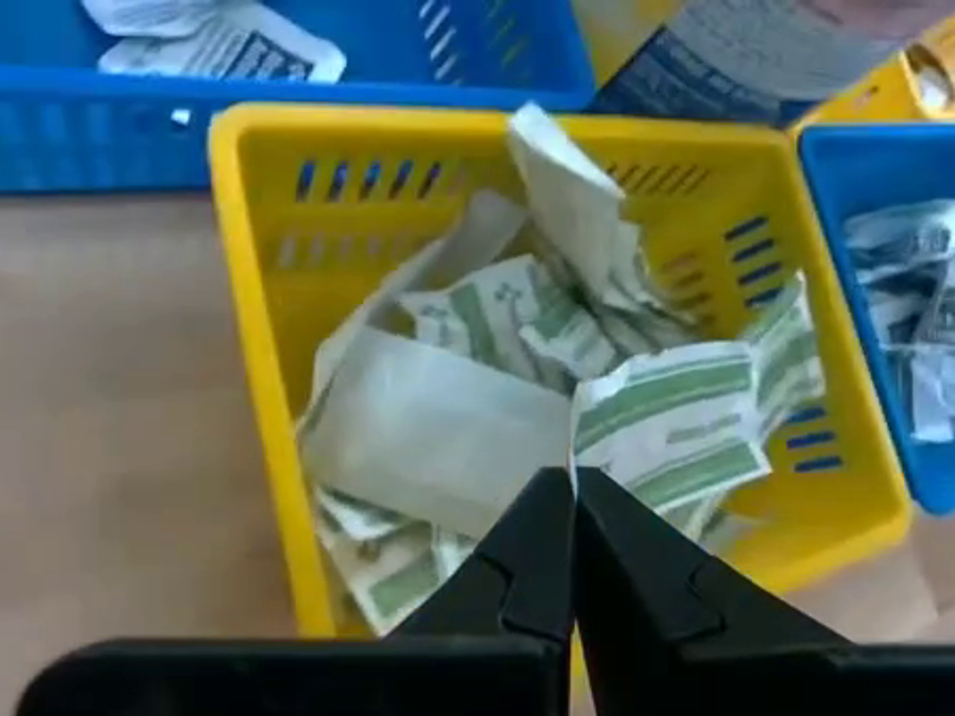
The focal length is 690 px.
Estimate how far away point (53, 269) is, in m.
0.153
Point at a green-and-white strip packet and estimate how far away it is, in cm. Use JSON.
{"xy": [664, 415], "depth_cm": 14.6}
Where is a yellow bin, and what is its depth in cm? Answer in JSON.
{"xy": [345, 182], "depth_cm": 14.4}
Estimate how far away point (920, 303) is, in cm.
23.6
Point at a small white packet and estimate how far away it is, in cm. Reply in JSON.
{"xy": [248, 45], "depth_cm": 18.1}
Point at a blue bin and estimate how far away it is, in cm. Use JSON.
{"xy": [875, 167], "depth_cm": 22.6}
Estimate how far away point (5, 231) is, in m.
0.151
